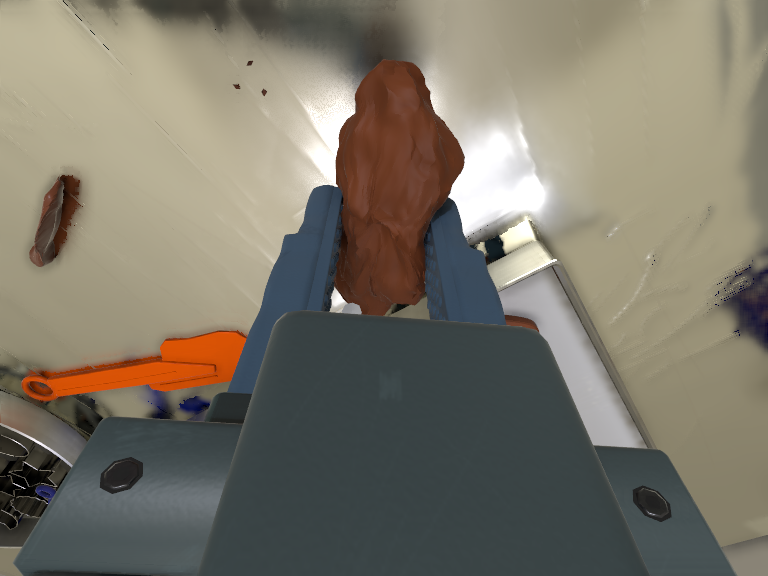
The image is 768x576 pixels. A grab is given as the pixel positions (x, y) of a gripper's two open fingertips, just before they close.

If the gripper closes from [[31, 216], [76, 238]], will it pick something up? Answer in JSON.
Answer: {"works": true}

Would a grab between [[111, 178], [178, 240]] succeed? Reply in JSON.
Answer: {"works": false, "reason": "misses"}

